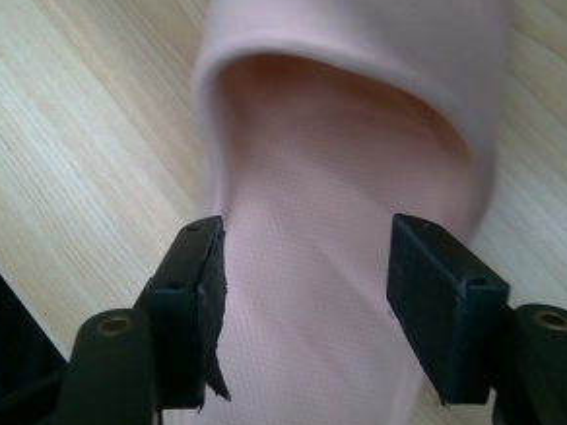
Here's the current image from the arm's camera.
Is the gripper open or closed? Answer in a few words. It's open.
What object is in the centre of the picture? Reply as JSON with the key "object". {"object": "pink slipper"}
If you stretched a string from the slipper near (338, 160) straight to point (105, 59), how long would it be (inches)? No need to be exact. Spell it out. four inches
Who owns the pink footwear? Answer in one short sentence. I can't tell from the photo who owns it.
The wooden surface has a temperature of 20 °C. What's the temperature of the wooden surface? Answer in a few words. 20 °C
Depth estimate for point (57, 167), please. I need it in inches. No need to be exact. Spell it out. seven inches
